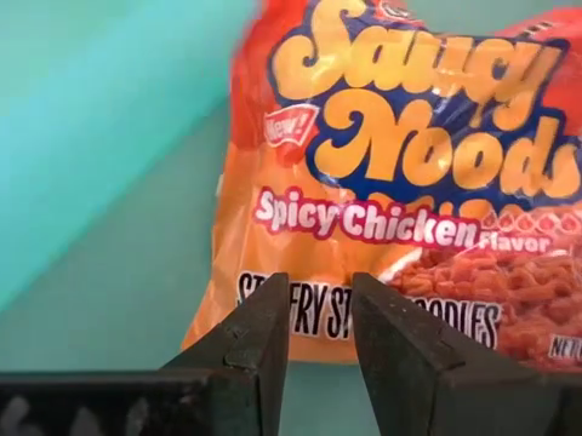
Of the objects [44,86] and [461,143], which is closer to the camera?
[461,143]

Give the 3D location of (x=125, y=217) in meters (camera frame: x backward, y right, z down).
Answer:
(-0.117, -0.050, 0.000)

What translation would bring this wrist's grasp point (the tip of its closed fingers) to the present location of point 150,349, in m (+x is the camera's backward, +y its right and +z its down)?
(0.000, -0.048, 0.017)

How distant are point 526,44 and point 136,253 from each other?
0.118m

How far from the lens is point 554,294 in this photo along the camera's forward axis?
0.095 metres

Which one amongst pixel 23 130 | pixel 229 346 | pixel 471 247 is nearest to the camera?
pixel 229 346

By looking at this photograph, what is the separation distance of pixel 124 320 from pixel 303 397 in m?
0.056

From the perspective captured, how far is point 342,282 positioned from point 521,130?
58 millimetres

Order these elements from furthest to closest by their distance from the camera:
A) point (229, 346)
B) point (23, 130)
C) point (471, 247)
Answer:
point (23, 130) → point (471, 247) → point (229, 346)

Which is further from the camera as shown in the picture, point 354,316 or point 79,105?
point 79,105

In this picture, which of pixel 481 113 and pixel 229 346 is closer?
pixel 229 346

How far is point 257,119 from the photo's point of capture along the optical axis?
0.104 m

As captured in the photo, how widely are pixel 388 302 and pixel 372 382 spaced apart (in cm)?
1.9

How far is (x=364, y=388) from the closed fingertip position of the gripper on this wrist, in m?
0.033

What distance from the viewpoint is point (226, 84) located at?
0.431ft

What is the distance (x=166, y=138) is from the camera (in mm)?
123

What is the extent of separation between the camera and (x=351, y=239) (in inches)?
3.79

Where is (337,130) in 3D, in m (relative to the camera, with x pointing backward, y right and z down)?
(-0.097, 0.011, -0.022)

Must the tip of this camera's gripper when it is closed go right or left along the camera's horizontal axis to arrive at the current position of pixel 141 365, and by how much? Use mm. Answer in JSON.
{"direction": "left", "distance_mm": 50}

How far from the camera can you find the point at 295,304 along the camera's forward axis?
3.86 inches

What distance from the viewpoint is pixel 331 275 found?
9.7cm

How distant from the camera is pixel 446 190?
96 millimetres

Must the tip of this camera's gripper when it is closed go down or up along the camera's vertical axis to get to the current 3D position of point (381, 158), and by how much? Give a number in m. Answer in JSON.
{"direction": "up", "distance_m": 0.035}

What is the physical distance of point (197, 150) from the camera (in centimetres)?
12.6

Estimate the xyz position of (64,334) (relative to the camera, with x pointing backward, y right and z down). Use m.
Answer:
(-0.108, -0.063, 0.033)

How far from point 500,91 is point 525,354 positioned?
64 millimetres

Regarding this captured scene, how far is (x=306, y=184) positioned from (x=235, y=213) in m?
0.022
